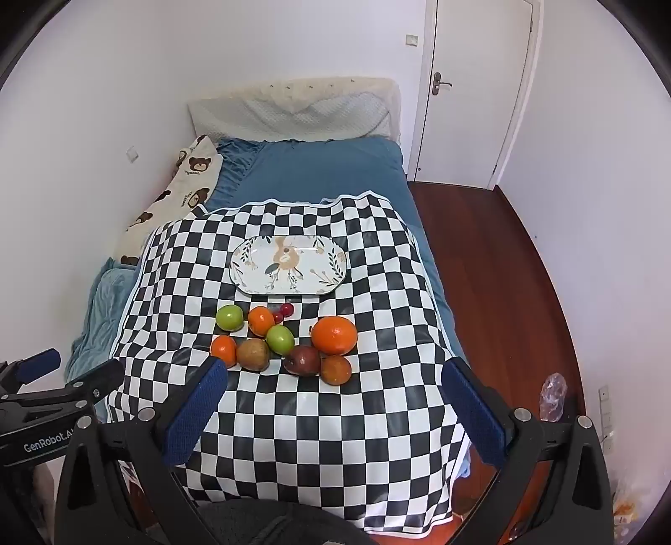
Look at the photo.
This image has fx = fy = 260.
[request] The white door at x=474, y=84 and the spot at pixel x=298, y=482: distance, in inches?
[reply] 91.0 in.
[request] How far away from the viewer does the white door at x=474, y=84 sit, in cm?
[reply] 126.6 cm.
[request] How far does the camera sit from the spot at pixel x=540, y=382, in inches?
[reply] 41.2 in.
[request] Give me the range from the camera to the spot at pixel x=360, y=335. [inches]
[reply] 18.5 in.
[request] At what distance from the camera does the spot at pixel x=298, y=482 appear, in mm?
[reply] 317 mm.
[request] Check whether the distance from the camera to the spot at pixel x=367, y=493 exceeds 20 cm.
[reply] Yes.
